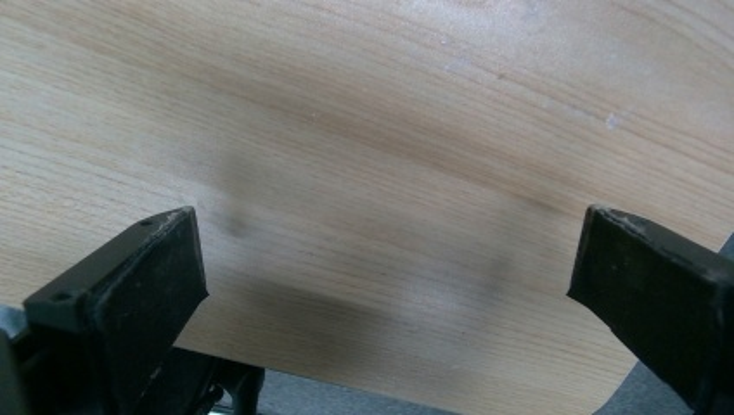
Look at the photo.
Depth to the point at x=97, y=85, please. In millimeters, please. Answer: around 92 millimeters
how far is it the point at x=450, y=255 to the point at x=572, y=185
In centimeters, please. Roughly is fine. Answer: around 4 centimeters
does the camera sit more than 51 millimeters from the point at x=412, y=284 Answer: yes
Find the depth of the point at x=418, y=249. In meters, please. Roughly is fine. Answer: around 0.11 meters
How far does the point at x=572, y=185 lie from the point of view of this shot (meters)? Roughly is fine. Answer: around 0.11 meters
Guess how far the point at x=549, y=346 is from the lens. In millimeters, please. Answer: around 128 millimeters
